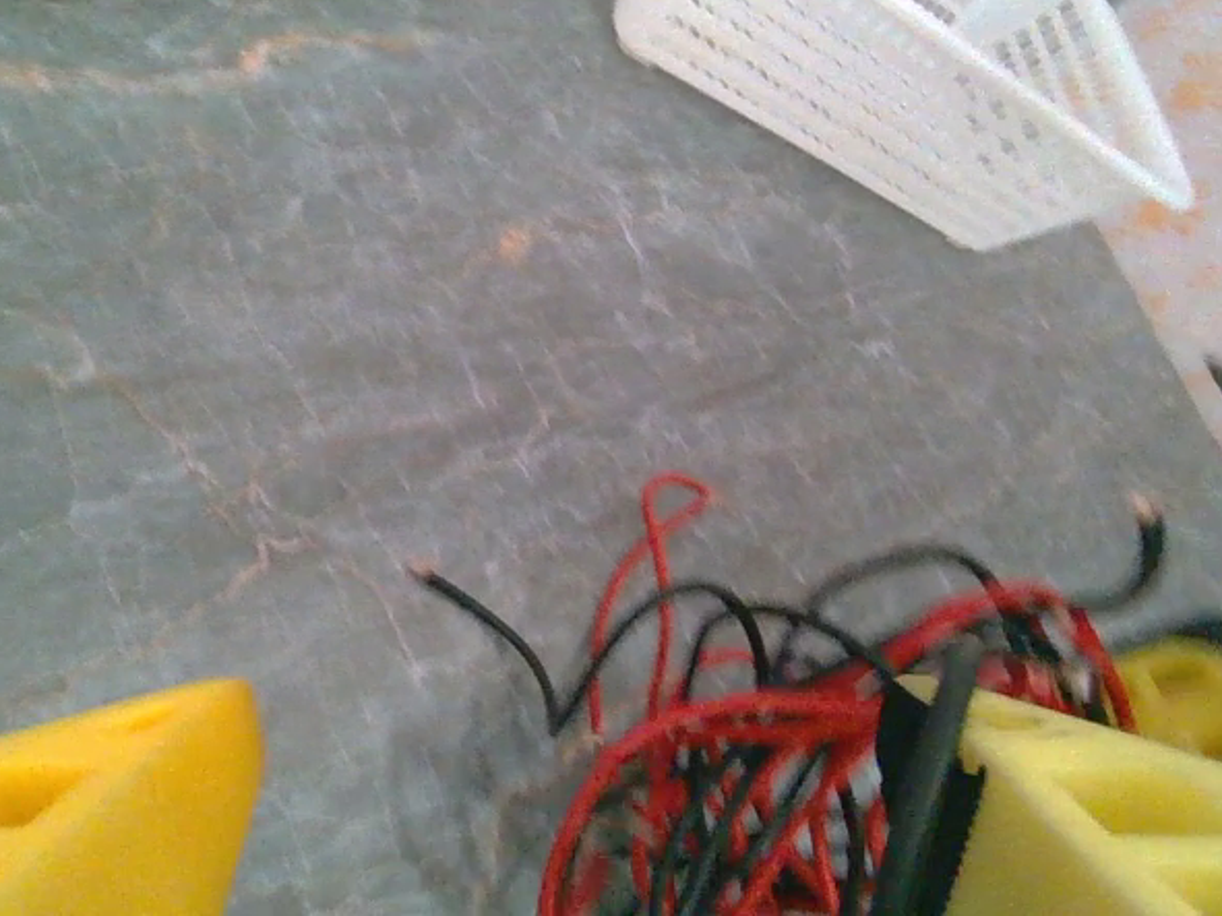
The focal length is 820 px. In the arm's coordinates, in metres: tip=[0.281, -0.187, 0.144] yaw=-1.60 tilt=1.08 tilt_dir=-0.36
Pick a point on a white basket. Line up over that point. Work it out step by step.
White basket: at (950, 63)
Going straight down, the gripper lands at: (283, 813)
Offset right in the image: about 0.215 m
Offset up in the image: about 0.302 m
Image right, in the arm's axes = (cos(yaw), sin(yaw)) = (cos(-1.60), sin(-1.60)) = (-0.029, -1.000)
Image up, in the arm's axes = (-sin(yaw), cos(yaw)) = (1.000, -0.029)
Move = offset right * image right + offset up * image up = 0.215 * (-0.029, -1.000) + 0.302 * (1.000, -0.029) = (0.296, -0.224) m
Target = tip + move = (0.281, -0.187) + (0.296, -0.224) = (0.577, -0.411) m
Distance to move = sqrt(0.296^2 + (-0.224)^2) = 0.371 m
Lined up before moving (within 0.02 m)? 0.371 >= 0.02, so no
